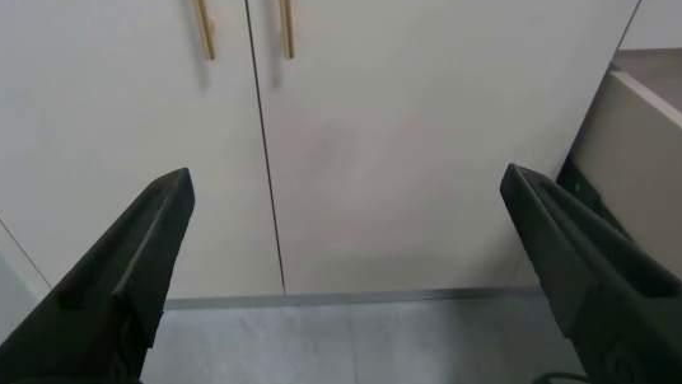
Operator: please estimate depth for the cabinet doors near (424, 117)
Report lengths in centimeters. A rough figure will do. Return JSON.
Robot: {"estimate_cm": 48}
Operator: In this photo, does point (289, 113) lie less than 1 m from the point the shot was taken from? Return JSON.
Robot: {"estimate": true}
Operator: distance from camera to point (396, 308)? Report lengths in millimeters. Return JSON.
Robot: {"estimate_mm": 785}
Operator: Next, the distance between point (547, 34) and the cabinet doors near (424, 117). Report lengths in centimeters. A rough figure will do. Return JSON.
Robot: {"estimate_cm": 15}
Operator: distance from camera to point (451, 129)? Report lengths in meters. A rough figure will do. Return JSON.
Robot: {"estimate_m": 0.50}
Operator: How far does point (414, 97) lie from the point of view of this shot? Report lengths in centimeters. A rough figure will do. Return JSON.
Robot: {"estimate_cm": 46}
